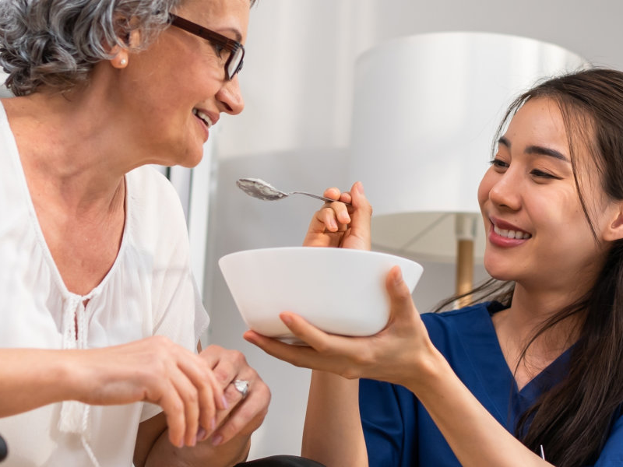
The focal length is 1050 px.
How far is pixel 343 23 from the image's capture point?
95.0 inches

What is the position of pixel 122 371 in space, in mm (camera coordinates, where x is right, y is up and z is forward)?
(-156, -114, 865)

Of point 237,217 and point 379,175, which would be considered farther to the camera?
point 237,217

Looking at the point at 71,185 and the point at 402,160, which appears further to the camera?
the point at 402,160

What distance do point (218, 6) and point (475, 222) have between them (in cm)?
98

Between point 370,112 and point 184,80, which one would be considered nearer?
point 184,80

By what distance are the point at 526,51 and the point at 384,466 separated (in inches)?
35.1

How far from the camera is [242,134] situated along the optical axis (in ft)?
7.73

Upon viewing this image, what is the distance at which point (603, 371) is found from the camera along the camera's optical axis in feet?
4.50

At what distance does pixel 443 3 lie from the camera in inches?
94.9

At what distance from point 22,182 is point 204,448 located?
36 cm

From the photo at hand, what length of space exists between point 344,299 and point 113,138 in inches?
13.2

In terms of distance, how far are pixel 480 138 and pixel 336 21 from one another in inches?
25.8

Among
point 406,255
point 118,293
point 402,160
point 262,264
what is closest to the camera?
point 262,264

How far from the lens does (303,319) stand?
1.01 meters

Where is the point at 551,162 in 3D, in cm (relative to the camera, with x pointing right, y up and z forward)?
(32, 9, 142)

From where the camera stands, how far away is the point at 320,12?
7.92 ft

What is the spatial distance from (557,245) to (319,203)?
3.29 ft

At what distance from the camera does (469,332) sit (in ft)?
5.03

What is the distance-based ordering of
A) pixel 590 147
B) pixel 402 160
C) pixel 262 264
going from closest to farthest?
pixel 262 264, pixel 590 147, pixel 402 160

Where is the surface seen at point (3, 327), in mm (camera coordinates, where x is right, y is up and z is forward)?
(-309, -94, 1046)

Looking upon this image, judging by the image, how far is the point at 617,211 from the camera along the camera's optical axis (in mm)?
1460

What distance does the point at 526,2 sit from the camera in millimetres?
2405
